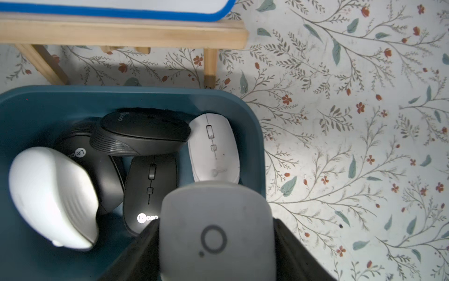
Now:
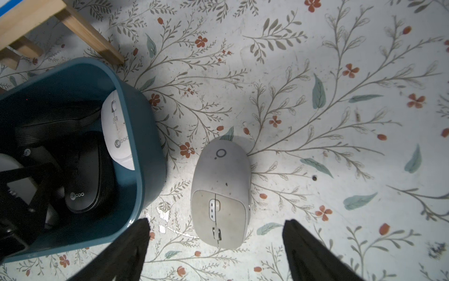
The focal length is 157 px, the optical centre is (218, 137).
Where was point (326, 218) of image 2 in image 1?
[342, 255]
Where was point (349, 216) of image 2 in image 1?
[354, 254]
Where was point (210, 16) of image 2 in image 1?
[297, 83]
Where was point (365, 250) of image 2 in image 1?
[358, 277]
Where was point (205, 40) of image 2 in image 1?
[290, 100]
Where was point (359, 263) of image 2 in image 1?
out of view
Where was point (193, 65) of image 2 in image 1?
[277, 116]
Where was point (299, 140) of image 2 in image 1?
[336, 197]
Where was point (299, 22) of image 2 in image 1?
[351, 116]
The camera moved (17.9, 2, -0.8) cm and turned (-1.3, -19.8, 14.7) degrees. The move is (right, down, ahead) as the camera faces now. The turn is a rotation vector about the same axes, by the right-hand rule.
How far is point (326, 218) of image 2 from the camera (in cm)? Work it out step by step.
In image 1: (342, 255)
Lens distortion: small, but non-square pixels can throw off triangulation
Estimated depth ≈ 16.7 cm
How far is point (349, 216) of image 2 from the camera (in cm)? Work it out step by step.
In image 1: (354, 254)
Lens distortion: small, but non-square pixels can throw off triangulation
Estimated depth ≈ 16.2 cm
